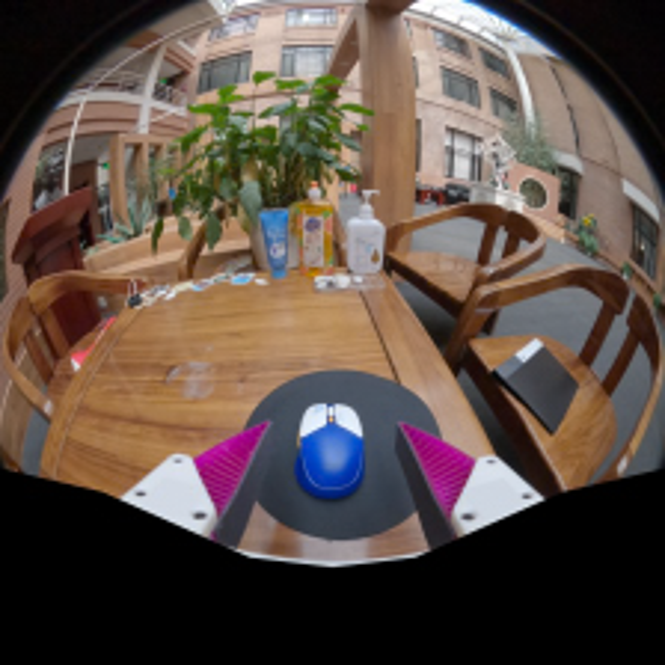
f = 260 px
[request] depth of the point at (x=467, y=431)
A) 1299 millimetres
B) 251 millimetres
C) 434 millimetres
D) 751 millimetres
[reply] B
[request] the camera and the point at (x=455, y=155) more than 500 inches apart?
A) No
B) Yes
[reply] A
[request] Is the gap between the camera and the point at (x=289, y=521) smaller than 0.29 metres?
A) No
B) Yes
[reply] B
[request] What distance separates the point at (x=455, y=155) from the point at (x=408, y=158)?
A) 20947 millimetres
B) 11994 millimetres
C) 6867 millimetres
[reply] C
